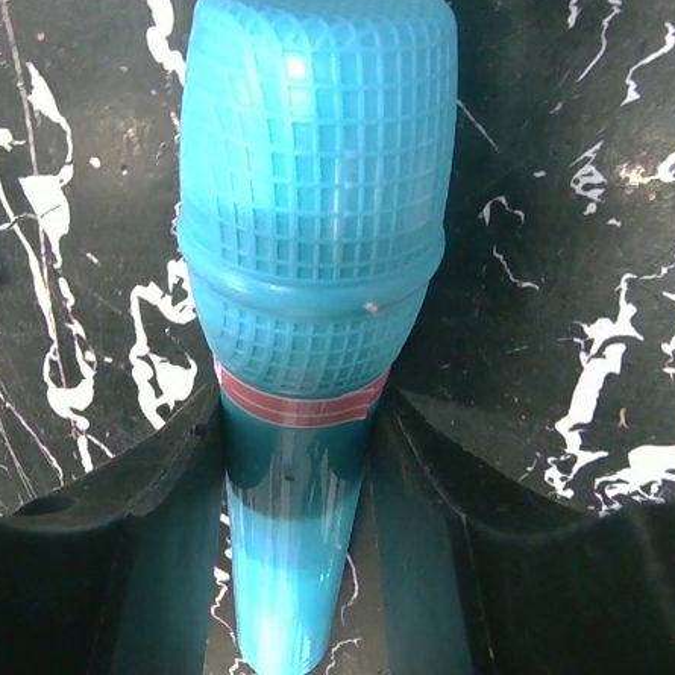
Determine how far the end effector tips are from the light blue microphone.
About 3.7 in.

